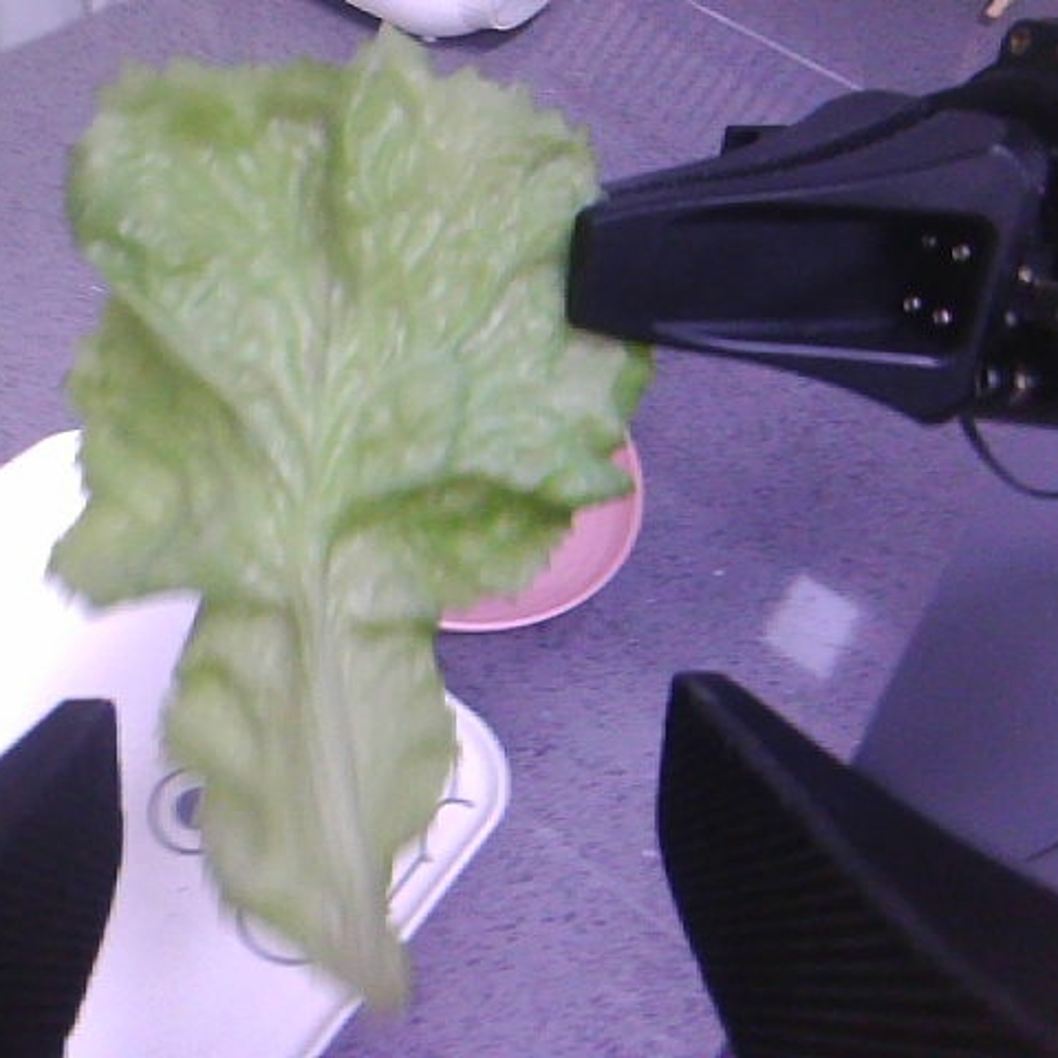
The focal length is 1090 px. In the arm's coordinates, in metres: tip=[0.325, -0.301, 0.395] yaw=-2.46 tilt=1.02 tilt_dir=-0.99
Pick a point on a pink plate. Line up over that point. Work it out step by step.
Pink plate: at (594, 552)
Spot straight below the gripper: (292, 950)
Offset right in the picture ≈ 0.166 m
Offset up in the picture ≈ 0.244 m
Picture right, in the arm's axes = (cos(yaw), sin(yaw)) = (cos(-2.46), sin(-2.46)) = (-0.777, -0.630)
Picture up, in the arm's axes = (-sin(yaw), cos(yaw)) = (0.630, -0.777)
Move = offset right × picture right + offset up × picture up = 0.166 × (-0.777, -0.630) + 0.244 × (0.630, -0.777) = (0.025, -0.294) m
New position = tip + move = (0.325, -0.301) + (0.025, -0.294) = (0.350, -0.595) m
Length of the move = √(0.025² + (-0.294)²) = 0.295 m
Already lined up (within 0.02 m)? 0.295 ≥ 0.02, so no
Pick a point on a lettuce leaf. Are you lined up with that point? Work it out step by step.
Lettuce leaf: at (353, 424)
Spot straight below the gripper: (292, 950)
Offset right in the picture ≈ 0.001 m
Offset up in the picture ≈ 0.078 m
Picture right, in the arm's axes = (cos(yaw), sin(yaw)) = (cos(-2.46), sin(-2.46)) = (-0.777, -0.630)
Picture up, in the arm's axes = (-sin(yaw), cos(yaw)) = (0.630, -0.777)
Move = offset right × picture right + offset up × picture up = 0.001 × (-0.777, -0.630) + 0.078 × (0.630, -0.777) = (0.048, -0.061) m
New position = tip + move = (0.325, -0.301) + (0.048, -0.061) = (0.373, -0.362) m
Length of the move = √(0.048² + (-0.061)²) = 0.078 m
Lined up (within 0.02 m)? 0.078 ≥ 0.02, so no
